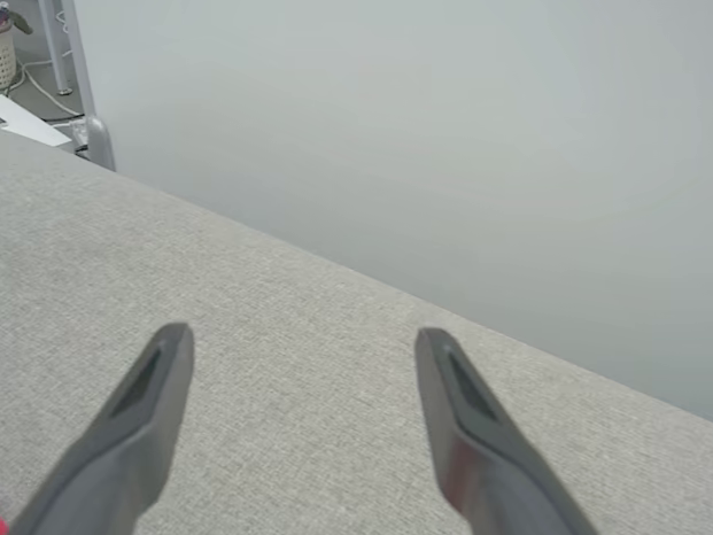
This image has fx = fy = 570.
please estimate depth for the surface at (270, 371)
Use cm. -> ~30.7 cm
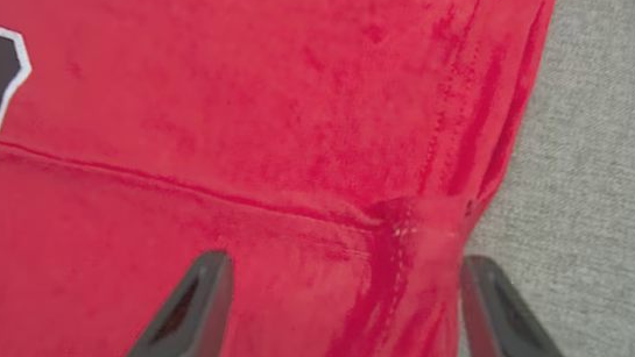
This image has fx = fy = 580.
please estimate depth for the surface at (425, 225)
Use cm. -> ~13.7 cm
